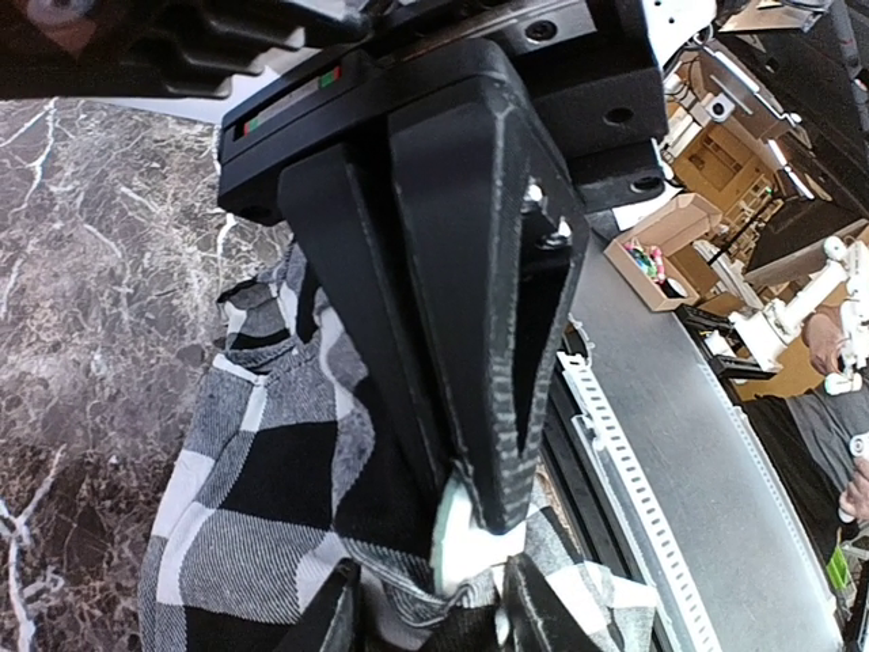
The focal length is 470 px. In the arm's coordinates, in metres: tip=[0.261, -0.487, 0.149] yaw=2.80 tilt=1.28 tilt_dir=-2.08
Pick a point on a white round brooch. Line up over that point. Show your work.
White round brooch: at (455, 539)
Spot straight below the gripper: (434, 575)
Error right in the picture ≈ -0.009 m (measured parallel to the ground, though from here the point appears right of the landing spot)
Error up in the picture ≈ 0.000 m
Picture right, in the arm's axes = (cos(yaw), sin(yaw)) = (cos(2.80), sin(2.80)) = (-0.942, 0.335)
Picture up, in the arm's axes = (-sin(yaw), cos(yaw)) = (-0.335, -0.942)
Move = error right × picture right + error up × picture up = -0.009 × (-0.942, 0.335) + 0.000 × (-0.335, -0.942) = (0.008, -0.003) m
New position = tip + move = (0.261, -0.487) + (0.008, -0.003) = (0.269, -0.490) m
Length of the move = √(0.008² + (-0.003)²) = 0.009 m
Lined up before the move (within 0.02 m)? 0.009 < 0.02, so yes
